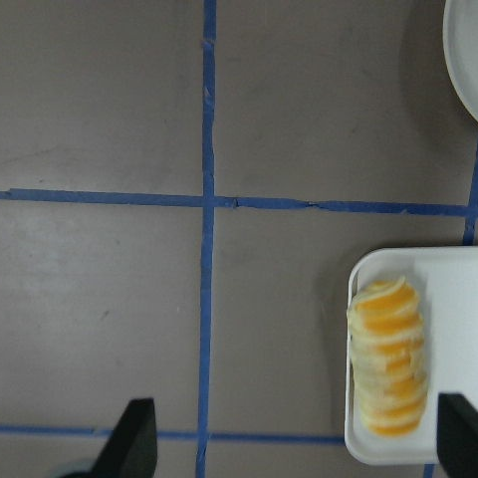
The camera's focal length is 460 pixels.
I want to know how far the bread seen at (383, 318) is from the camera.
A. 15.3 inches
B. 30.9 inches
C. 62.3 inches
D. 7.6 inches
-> A.
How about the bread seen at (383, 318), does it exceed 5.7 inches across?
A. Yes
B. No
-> B.
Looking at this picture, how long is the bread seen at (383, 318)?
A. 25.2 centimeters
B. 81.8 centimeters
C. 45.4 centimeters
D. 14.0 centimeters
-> D.
